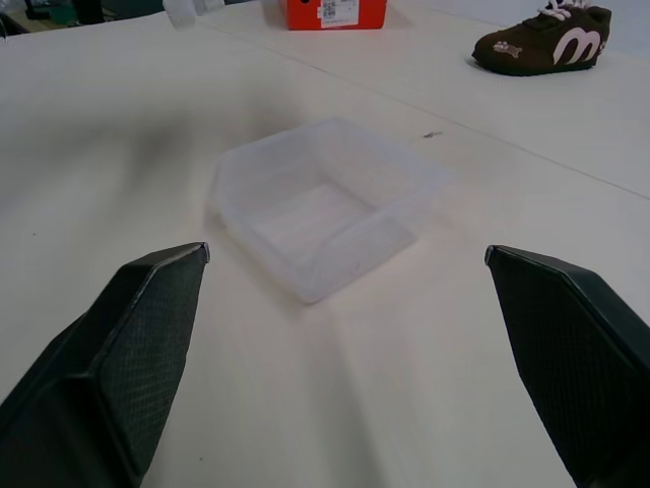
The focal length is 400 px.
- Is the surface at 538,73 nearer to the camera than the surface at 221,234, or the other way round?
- I'd say the surface at 221,234.
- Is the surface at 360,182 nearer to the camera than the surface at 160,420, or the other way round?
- I'd say the surface at 160,420.
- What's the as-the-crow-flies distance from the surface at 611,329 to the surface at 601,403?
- It comes to 1.2 centimeters.
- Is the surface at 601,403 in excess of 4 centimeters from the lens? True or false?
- true
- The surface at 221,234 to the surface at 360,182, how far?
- Around 11.0 centimeters, point to point.
